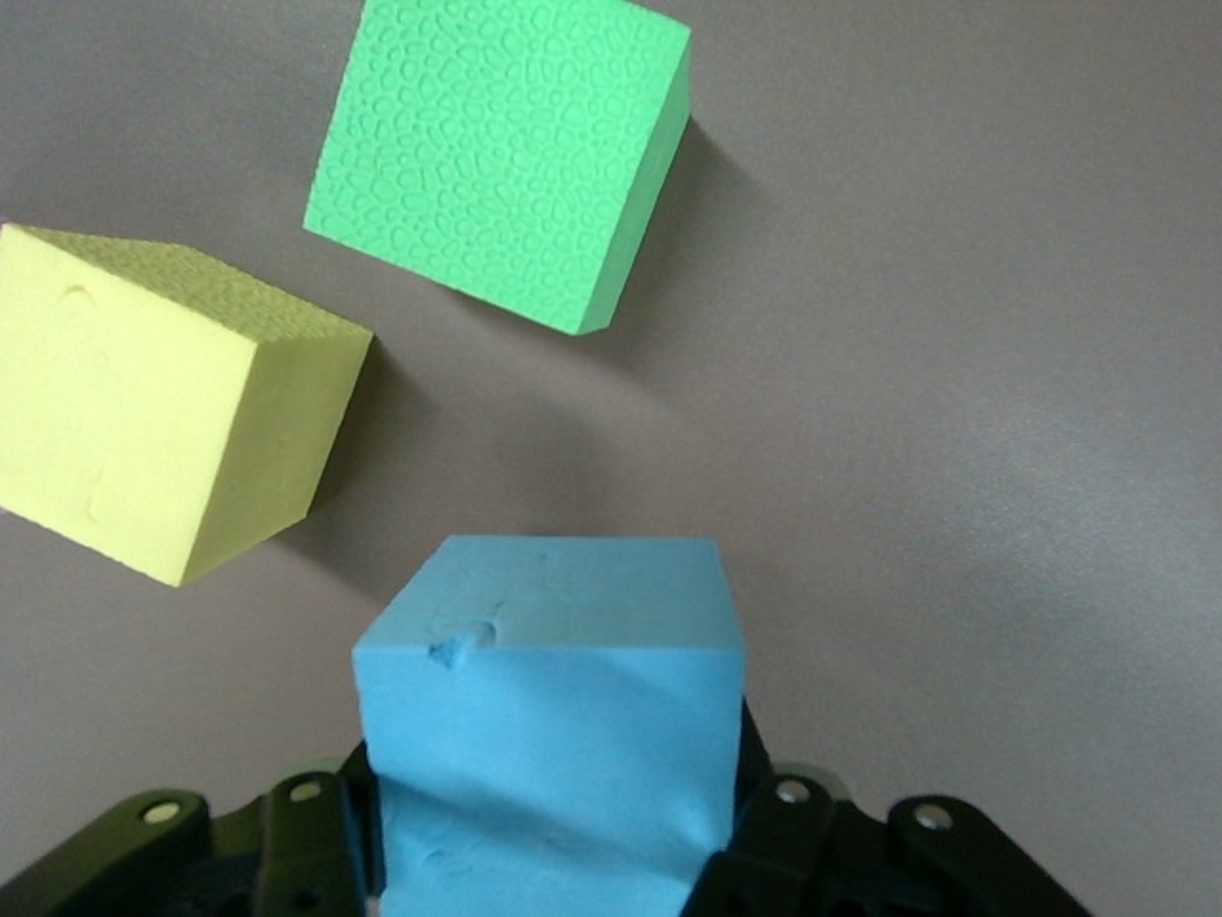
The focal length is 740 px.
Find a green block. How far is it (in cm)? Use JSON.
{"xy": [503, 138], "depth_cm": 14.1}
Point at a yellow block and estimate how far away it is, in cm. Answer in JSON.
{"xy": [176, 392], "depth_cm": 16.0}
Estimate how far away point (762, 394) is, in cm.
20.7
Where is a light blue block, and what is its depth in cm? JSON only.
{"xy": [548, 682], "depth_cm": 11.1}
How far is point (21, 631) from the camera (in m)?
0.242
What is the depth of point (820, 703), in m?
0.225
